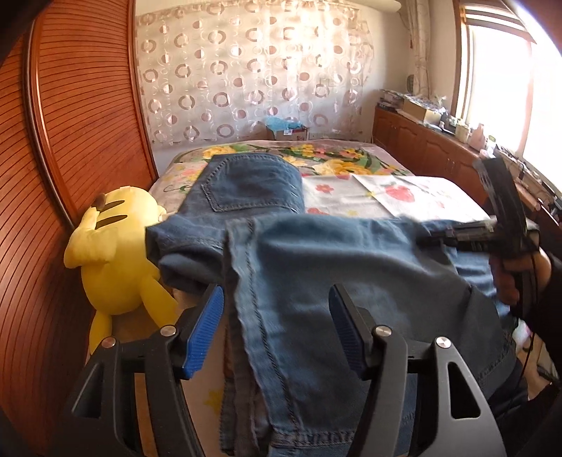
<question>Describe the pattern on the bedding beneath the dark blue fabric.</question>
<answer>Colorful floral print</answer>
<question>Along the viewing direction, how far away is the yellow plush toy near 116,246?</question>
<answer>34.4 centimeters</answer>
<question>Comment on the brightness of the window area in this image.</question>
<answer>The window on the right is very bright and looks washed out.</answer>
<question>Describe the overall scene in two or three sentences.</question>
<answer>A bedroom is seen from above a bed covered with a floral sheet and piled with dark blue denim-like fabric, with black gripper fingers in the foreground. A yellow plush toy sits on the left beside reddish-brown slatted doors, and a patterned curtain hangs at the back. On the right are a wooden cabinet, a bright window and a dark device with a hand near it.</answer>
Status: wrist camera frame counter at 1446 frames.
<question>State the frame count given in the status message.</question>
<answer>The frame counter is at 1446 frames.</answer>
